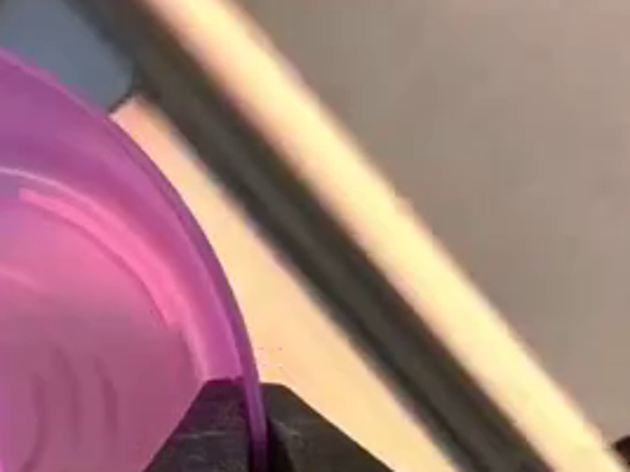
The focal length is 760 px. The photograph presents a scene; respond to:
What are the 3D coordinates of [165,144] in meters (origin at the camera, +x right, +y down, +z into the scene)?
(-0.060, -0.037, 0.301)

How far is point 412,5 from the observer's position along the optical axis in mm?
1123

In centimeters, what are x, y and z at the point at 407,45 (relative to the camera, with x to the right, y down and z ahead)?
(12.1, -26.2, 111.1)

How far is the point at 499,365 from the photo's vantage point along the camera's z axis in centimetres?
33.3

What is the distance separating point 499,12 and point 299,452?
3.732 feet

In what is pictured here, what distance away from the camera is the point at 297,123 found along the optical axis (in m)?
0.323

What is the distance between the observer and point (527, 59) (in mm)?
1134

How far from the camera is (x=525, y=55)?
3.724ft

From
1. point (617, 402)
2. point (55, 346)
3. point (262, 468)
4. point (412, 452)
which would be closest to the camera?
point (262, 468)

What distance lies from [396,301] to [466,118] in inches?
32.44

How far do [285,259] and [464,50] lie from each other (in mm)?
886

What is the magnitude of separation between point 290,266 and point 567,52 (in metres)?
0.948

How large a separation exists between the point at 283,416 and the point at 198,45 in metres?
0.248

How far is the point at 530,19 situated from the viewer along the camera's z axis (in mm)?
1146

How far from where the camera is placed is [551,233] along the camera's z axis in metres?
1.097

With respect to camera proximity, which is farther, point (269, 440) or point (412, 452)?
point (412, 452)

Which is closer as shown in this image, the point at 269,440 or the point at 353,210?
the point at 269,440

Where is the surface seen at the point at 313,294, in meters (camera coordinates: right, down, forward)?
(-0.002, 0.023, 0.304)

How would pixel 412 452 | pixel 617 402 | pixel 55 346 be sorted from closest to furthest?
1. pixel 55 346
2. pixel 412 452
3. pixel 617 402

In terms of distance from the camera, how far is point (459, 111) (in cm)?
110.6

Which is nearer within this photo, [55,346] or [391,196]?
[55,346]

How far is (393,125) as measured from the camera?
1089 millimetres

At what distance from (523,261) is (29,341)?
1.008 metres
